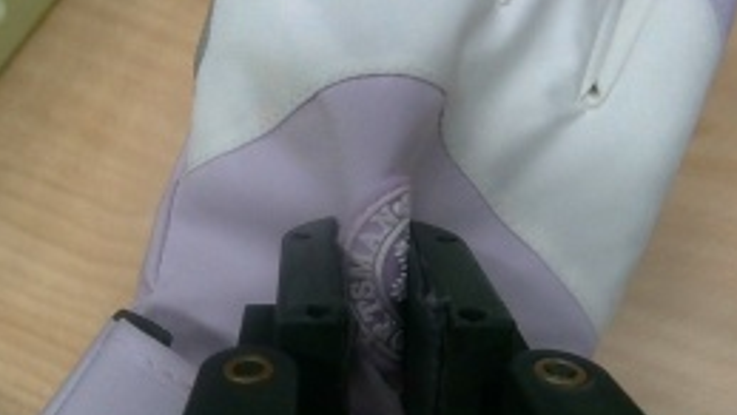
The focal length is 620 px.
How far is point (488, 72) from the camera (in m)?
0.11
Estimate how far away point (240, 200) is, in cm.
10.5
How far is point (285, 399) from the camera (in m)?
0.07
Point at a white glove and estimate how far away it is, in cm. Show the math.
Pixel: (505, 81)
Edge pixels: (198, 100), (627, 276)
Apparent span = sqrt((627 - 198)^2 + (276 - 100)^2) = 464 px
Actual span ≈ 8.8 cm
Distance = focal length * actual span / apparent span = 620 * 8.8 / 464 = 11.8 cm
